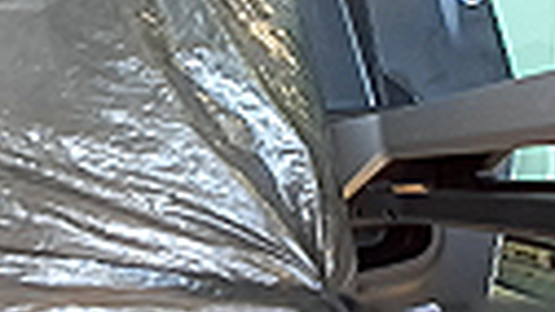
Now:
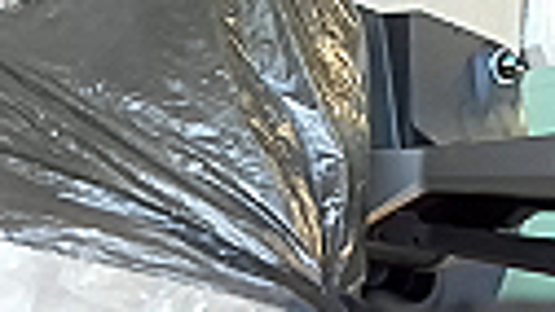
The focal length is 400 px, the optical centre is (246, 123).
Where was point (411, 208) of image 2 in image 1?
[381, 177]
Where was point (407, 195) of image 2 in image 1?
[374, 165]
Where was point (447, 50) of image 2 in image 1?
out of view
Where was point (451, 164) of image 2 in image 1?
[407, 131]
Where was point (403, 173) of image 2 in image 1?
[365, 144]
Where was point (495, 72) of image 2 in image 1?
out of view
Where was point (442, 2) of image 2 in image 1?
out of view
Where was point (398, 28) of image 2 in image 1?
out of view
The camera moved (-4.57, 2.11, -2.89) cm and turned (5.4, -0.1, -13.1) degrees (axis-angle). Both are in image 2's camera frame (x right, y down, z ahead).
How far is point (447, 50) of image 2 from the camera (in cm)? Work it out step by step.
Same point in image 1: out of view, so can't triangulate
Depth ≈ 60.4 cm
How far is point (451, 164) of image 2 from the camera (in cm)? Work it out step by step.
Same point in image 1: (407, 131)
Lens distortion: small
Corrected for the turn = (407, 131) rotated by (-5.4, 0.1, 13.1) degrees = (399, 206)
Parallax in x = 399 - 451 = -52 px
Pixels from centre = 399 - 246 = 153 px
Depth = (focal length · move right - pixels from centre · move ahead) / parallax = (400 · (-4.57) - 153 · (-2.89)) / (-52) = (-1828 - (-442.17)) / (-52) = -1385.83 / (-52) = 26.7 cm
